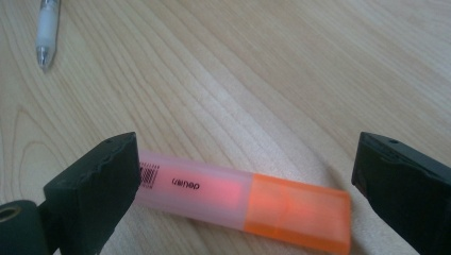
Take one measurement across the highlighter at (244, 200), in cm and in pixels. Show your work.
Real size ≈ 2.3 cm
Endpoints: (238, 229), (250, 173)
Size in pixels = √((250 - 238)² + (229 - 173)²) = 57 px
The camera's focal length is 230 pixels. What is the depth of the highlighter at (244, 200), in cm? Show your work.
Depth = focal length · real size / size in pixels = 230 · 2.3 / 57 = 9.3 cm
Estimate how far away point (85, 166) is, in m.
0.064
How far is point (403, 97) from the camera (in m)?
0.125
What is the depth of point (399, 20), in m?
0.149
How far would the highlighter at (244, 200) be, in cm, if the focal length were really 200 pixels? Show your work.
Depth = focal length · real size / size in pixels = 200 · 2.3 / 57 = 8.1 cm
